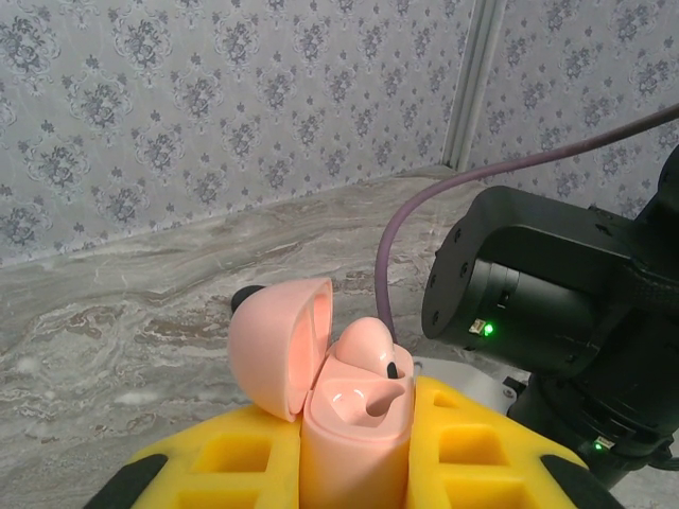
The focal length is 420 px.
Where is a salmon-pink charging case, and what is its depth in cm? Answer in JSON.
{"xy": [354, 408], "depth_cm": 7.8}
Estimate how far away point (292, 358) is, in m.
0.073
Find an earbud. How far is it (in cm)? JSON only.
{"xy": [364, 347], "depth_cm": 8.8}
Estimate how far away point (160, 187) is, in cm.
55.5
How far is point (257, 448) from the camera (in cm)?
7.1
